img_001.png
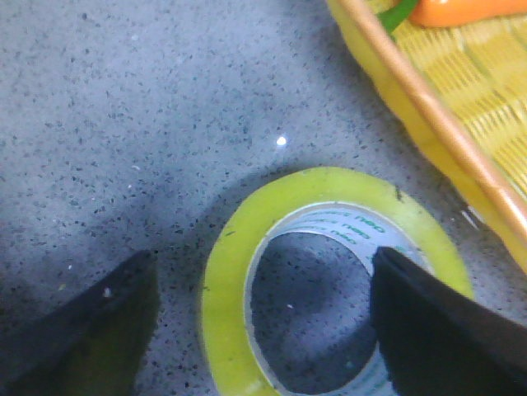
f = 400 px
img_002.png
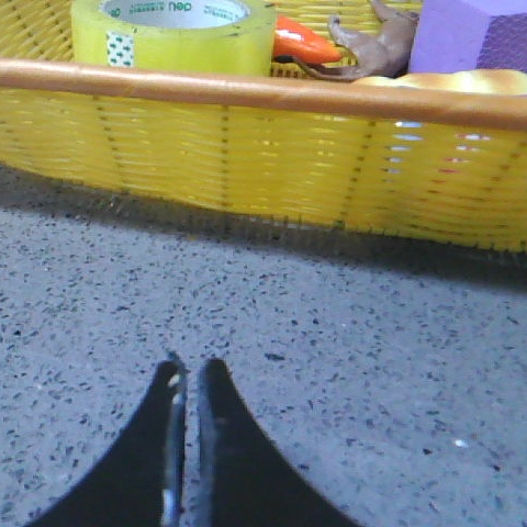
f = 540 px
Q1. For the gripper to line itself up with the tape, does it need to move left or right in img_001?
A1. Right

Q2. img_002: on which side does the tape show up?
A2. Left

